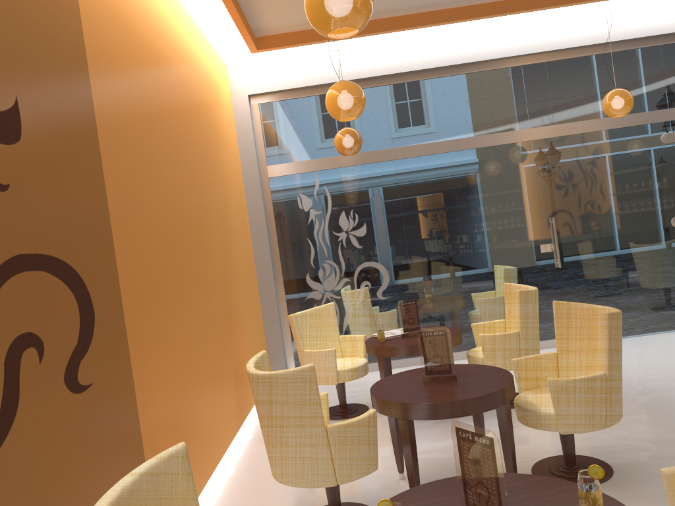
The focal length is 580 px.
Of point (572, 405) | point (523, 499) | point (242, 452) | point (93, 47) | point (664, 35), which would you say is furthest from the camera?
point (664, 35)

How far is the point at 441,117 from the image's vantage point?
700 cm

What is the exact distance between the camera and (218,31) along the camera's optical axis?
19.3 feet

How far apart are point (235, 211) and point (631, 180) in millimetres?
4663

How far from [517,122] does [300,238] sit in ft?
9.66

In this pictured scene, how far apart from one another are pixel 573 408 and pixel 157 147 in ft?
10.1

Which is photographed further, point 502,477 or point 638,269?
point 638,269

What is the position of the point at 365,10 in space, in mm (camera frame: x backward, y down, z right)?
(-2434, -1009, 117)

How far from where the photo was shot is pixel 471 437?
177 cm

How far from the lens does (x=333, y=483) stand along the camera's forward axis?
10.0 feet

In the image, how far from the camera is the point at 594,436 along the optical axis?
13.6ft

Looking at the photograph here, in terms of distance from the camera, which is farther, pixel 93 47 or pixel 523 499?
pixel 93 47

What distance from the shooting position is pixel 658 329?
6.98m

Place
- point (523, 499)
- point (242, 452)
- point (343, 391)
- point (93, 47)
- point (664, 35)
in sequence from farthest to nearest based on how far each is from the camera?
point (664, 35) > point (343, 391) > point (242, 452) > point (93, 47) > point (523, 499)

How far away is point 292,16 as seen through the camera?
19.9 ft

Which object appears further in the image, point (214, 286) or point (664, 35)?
point (664, 35)

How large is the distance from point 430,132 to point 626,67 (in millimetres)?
2433

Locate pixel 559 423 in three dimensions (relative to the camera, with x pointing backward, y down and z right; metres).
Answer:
(-3.34, 0.98, 1.27)

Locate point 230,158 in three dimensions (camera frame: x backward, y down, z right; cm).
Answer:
(-641, -104, -117)

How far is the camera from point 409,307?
17.4 feet

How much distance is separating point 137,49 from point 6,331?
2392 mm

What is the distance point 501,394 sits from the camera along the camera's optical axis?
10.7 ft

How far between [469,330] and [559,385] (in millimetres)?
3764
